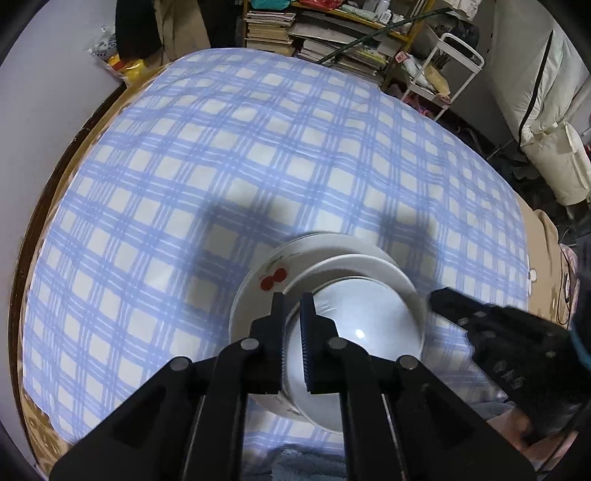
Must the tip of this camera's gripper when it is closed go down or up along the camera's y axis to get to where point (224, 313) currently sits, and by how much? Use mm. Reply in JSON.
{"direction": "down", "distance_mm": 36}

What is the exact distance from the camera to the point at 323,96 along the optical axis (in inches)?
12.43

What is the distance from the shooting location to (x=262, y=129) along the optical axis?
27.4 centimetres

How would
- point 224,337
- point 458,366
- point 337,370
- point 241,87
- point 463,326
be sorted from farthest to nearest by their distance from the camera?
point 241,87
point 458,366
point 224,337
point 463,326
point 337,370

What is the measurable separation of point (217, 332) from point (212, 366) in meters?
0.148

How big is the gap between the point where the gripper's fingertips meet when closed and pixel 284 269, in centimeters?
6.5

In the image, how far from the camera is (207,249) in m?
0.222

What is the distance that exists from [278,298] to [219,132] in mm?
239

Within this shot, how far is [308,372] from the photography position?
0.227 ft

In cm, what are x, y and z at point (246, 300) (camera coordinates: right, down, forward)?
(-3.7, 4.8, 17.8)

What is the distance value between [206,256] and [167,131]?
0.186m

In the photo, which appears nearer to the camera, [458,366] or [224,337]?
[224,337]

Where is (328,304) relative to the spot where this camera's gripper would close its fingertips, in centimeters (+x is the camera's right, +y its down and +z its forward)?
(2.5, 0.9, 2.2)

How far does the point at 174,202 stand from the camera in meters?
0.228

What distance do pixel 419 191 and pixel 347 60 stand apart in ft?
2.903

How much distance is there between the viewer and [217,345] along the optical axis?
0.200 m

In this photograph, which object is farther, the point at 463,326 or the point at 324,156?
the point at 324,156

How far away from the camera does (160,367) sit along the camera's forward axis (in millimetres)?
178

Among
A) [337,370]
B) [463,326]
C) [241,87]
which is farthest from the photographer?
[241,87]

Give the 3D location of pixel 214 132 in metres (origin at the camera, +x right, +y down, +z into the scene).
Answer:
(-0.101, -0.140, 0.259)

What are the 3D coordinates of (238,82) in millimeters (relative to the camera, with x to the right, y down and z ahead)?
(-88, -258, 300)

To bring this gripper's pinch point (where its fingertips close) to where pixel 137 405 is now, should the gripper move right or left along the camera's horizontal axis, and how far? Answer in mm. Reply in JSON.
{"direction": "left", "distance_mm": 45}

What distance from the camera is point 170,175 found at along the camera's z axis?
23.6 cm

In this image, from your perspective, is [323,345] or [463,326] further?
[463,326]

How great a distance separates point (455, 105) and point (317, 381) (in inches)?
62.28

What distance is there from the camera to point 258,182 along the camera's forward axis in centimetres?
25.0

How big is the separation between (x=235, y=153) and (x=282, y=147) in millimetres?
60
